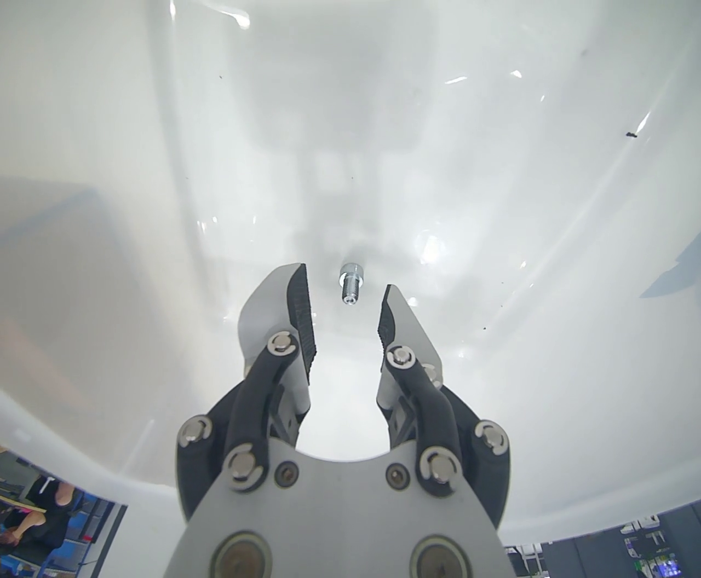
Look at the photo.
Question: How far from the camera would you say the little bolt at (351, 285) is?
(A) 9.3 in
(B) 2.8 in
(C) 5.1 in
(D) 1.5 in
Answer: C

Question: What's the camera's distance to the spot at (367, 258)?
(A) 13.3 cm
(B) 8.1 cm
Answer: A

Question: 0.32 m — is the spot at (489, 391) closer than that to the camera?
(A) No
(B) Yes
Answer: B

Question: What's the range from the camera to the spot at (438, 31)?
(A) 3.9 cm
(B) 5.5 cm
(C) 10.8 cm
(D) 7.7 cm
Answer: D

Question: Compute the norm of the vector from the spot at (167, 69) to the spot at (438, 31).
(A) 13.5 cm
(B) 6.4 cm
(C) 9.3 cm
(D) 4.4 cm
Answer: C

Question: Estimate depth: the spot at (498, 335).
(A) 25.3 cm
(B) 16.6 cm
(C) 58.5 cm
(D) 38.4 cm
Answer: B

